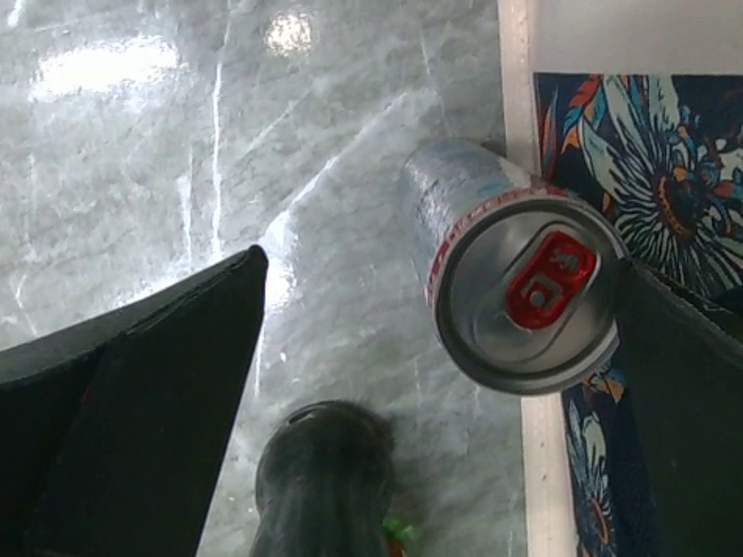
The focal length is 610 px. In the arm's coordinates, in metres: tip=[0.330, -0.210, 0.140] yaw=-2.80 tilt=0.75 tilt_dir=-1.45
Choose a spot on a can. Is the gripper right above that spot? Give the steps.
Can: pixel (519, 259)
Where the gripper would land: (438, 269)
Offset right in the picture ~ 0.019 m
Offset up in the picture ~ 0.003 m
Picture right, in the arm's axes = (cos(yaw), sin(yaw)) = (cos(-2.80), sin(-2.80)) = (-0.942, -0.335)
Picture up, in the arm's axes = (-sin(yaw), cos(yaw)) = (0.335, -0.942)
Move = offset right * picture right + offset up * picture up = 0.019 * (-0.942, -0.335) + 0.003 * (0.335, -0.942) = (-0.017, -0.009) m
New position = tip + move = (0.330, -0.210) + (-0.017, -0.009) = (0.313, -0.219) m
Length of the move = sqrt((-0.017)**2 + (-0.009)**2) = 0.019 m
Lined up (within 0.02 m)? 0.019 < 0.02, so yes
